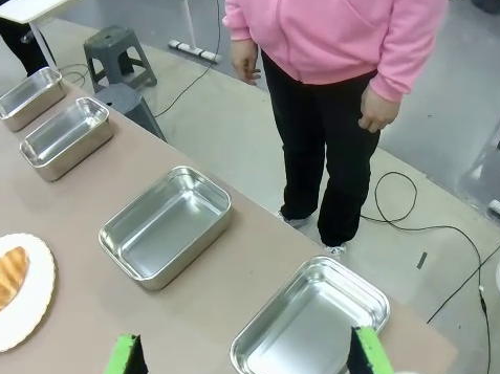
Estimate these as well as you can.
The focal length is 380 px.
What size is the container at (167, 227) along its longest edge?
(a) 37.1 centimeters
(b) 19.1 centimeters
b
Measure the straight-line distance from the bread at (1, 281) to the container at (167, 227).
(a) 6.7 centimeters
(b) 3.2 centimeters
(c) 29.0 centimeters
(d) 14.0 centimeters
c
